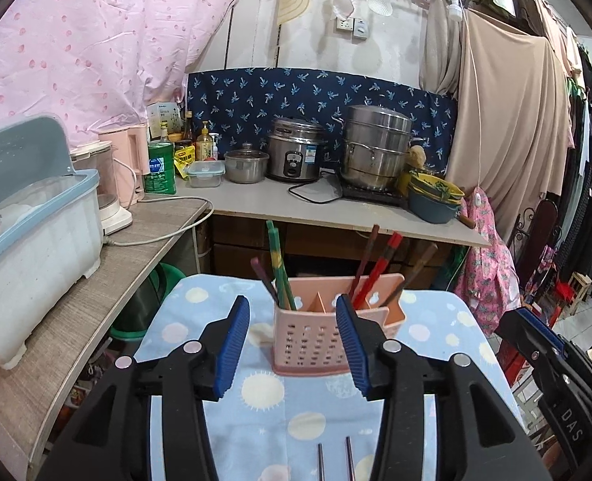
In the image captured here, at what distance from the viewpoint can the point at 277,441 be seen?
0.765ft

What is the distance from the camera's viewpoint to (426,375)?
0.062 meters

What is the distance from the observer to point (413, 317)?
448 mm

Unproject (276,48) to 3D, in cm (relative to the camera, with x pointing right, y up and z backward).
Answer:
(-10.1, 102.0, -99.8)

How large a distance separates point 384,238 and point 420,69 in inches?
41.09

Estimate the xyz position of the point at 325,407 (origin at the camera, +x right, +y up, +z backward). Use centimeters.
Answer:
(4.2, -23.6, -28.3)

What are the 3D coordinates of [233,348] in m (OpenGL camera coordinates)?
(-0.024, -0.043, -0.087)

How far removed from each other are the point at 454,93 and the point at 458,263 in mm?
908

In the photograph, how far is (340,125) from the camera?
1.109 metres

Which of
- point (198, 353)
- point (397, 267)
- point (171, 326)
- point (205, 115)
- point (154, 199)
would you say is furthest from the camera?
point (205, 115)

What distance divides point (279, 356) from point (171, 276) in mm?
574

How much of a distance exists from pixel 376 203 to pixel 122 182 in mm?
897

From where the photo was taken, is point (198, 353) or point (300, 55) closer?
point (198, 353)

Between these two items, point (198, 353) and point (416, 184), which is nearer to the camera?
point (198, 353)

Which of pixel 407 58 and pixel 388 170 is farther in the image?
pixel 407 58

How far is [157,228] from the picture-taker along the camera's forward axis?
0.533 metres

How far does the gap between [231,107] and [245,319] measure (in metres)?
1.261

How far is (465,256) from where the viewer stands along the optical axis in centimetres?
88.4

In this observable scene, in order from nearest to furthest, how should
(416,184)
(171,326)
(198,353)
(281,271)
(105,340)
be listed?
(198,353) → (281,271) → (171,326) → (105,340) → (416,184)

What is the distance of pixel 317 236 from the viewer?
0.856 metres

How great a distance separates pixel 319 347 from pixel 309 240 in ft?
1.915

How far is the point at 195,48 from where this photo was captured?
86.6cm

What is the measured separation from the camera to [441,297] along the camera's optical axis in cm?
51.1
